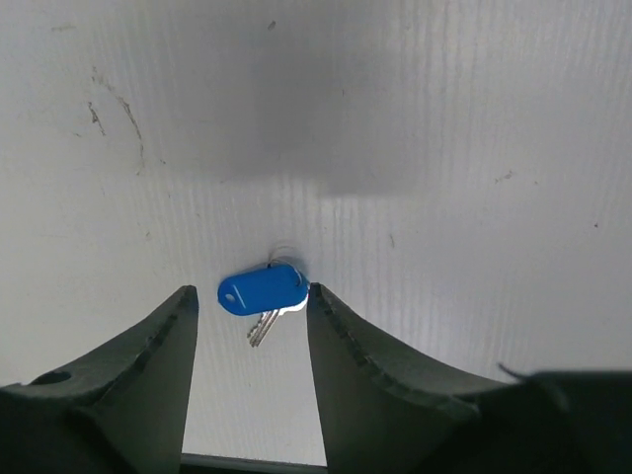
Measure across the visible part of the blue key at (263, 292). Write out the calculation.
Actual size ≈ 2.2 cm
Edge pixels: (258, 269), (268, 311)
Size in the image = √((268 - 258)² + (311 - 269)²) = 43 px
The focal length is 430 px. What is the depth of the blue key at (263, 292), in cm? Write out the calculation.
Distance from the camera = focal length × actual size / size in the image = 430 × 2.2 / 43 = 22.0 cm
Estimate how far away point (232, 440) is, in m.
0.28
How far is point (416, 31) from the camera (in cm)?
14.8
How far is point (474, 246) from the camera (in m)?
0.18
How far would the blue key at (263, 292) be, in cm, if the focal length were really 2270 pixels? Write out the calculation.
Distance from the camera = focal length × actual size / size in the image = 2270 × 2.2 / 43 = 116.1 cm
